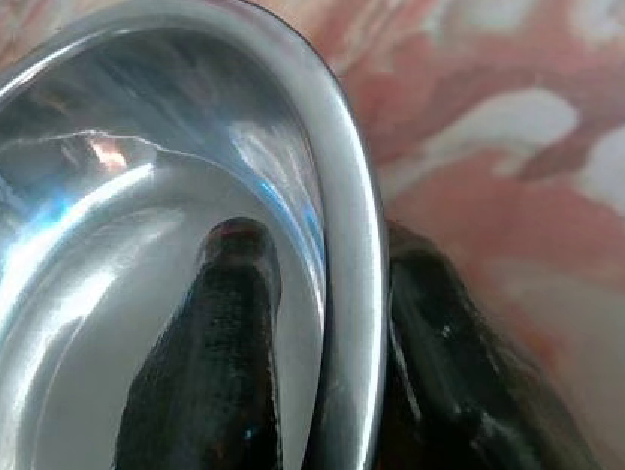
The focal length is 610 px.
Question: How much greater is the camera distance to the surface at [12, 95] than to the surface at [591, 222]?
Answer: Approx. 2.9 cm.

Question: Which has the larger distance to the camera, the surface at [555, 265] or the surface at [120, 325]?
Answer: The surface at [120, 325].

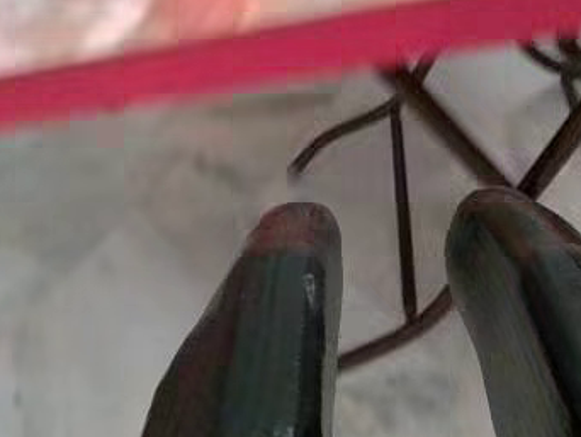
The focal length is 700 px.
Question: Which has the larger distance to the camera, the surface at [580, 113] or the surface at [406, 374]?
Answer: The surface at [406, 374].

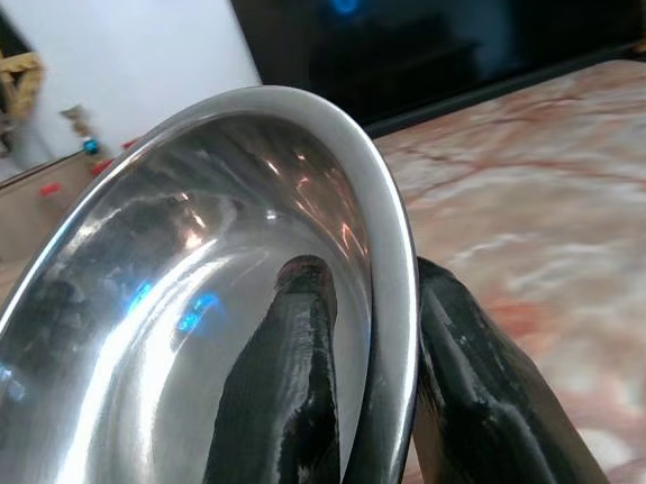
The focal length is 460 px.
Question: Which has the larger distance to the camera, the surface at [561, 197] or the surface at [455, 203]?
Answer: The surface at [455, 203].

